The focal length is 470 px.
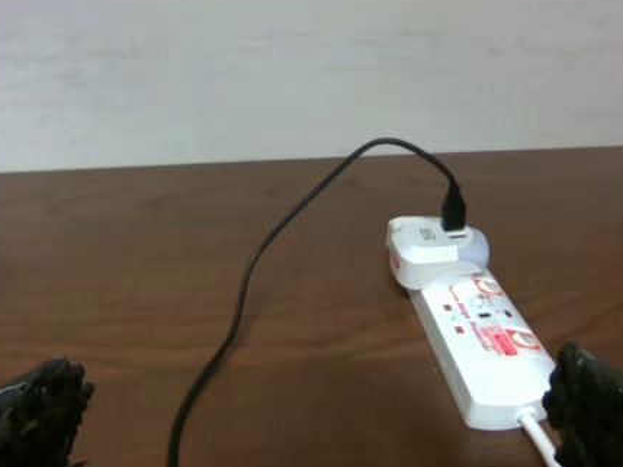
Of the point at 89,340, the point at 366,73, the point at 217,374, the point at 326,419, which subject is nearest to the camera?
the point at 326,419

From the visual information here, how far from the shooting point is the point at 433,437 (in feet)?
0.88

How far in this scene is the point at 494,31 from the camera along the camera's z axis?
22.03 inches

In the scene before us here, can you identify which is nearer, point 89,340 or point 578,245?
point 89,340

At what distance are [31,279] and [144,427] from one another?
0.20 metres

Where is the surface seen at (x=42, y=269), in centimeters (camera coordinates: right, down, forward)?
(-23.9, 3.2, 41.3)

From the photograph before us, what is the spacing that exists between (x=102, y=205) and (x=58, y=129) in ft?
0.44

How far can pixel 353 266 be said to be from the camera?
0.41 metres

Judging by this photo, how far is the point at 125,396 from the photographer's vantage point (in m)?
0.29

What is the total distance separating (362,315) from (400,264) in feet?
0.16

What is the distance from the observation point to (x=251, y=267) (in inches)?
15.55

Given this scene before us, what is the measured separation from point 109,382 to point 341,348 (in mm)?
155

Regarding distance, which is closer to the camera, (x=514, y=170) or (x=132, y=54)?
(x=132, y=54)

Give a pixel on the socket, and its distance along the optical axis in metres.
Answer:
(482, 338), 0.297 metres

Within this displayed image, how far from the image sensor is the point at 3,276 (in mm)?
404

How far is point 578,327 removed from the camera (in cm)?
34.5

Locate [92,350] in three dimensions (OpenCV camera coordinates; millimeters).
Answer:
(-154, 82, 329)

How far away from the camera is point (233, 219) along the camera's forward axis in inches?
19.03
